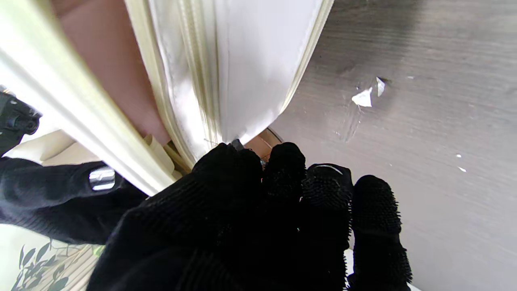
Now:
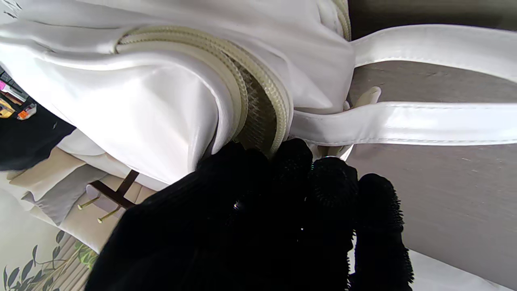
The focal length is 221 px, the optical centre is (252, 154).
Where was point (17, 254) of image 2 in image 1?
[32, 235]
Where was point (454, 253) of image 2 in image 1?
out of view
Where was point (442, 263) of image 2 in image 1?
out of view
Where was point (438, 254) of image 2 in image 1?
out of view
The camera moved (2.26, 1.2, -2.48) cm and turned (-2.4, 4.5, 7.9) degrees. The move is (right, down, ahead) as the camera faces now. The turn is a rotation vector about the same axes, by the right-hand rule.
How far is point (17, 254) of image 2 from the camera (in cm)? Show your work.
In image 1: (32, 235)
Lens distortion: too large to triangulate
Estimated depth ≈ 60.8 cm
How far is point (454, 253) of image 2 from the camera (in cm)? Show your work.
In image 1: out of view, so can't triangulate
Estimated depth ≈ 32.5 cm
